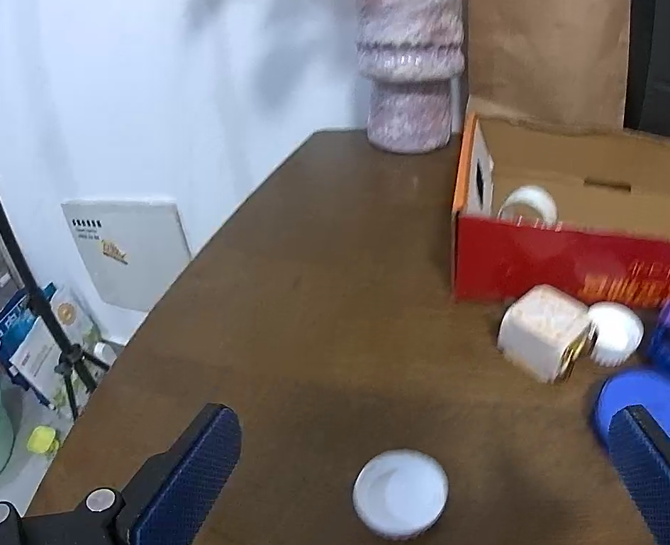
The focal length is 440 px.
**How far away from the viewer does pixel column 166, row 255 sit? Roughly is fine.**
94 cm

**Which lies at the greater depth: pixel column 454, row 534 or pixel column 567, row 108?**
pixel column 567, row 108

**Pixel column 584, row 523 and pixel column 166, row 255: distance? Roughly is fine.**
94 cm

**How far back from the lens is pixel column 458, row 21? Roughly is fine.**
43 cm

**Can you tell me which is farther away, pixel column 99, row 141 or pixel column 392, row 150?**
pixel column 99, row 141

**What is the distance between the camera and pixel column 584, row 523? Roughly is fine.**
15 cm

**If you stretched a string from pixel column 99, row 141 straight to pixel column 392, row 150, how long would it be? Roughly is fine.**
67 cm

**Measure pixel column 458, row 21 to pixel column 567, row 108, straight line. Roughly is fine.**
17 cm

